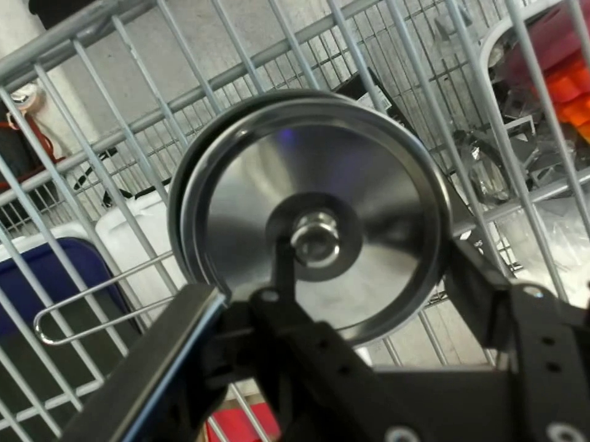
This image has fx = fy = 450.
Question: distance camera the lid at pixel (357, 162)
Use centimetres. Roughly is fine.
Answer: I'd say 17 cm.

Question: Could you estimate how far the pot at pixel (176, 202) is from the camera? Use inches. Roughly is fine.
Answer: It's about 7 in away.

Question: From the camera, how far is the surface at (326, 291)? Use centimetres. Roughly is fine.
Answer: It's 18 cm away.

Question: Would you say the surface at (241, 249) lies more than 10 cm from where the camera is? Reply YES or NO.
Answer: YES

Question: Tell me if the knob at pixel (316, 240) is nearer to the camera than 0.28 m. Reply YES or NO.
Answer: YES

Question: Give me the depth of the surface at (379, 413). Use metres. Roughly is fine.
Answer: About 0.07 m from the camera.

